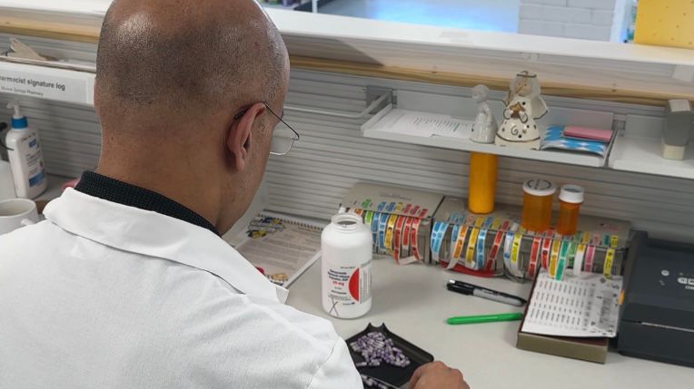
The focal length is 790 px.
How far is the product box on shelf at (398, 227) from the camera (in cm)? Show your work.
Edge pixels: (339, 210), (431, 227)
Real span ≈ 20.4 cm
Apparent span = √((431 - 339)² + (227 - 210)²) = 94 px
Distance = focal length · real span / apparent span = 790 · 20.4 / 94 = 171.4 cm
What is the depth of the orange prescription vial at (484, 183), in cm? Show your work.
Edge pixels: (484, 153), (480, 214)
Real span ≈ 13.2 cm
Apparent span = √((484 - 480)² + (214 - 153)²) = 61 px
Distance = focal length · real span / apparent span = 790 · 13.2 / 61 = 171.0 cm
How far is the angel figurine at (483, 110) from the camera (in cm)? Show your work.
Edge pixels: (484, 85), (481, 143)
Real span ≈ 11.3 cm
Apparent span = √((484 - 481)² + (143 - 85)²) = 58 px
Distance = focal length · real span / apparent span = 790 · 11.3 / 58 = 153.9 cm
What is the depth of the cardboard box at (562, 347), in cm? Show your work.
Edge pixels: (516, 343), (608, 351)
Real span ≈ 16.7 cm
Apparent span = √((608 - 516)² + (351 - 343)²) = 92 px
Distance = focal length · real span / apparent span = 790 · 16.7 / 92 = 143.4 cm
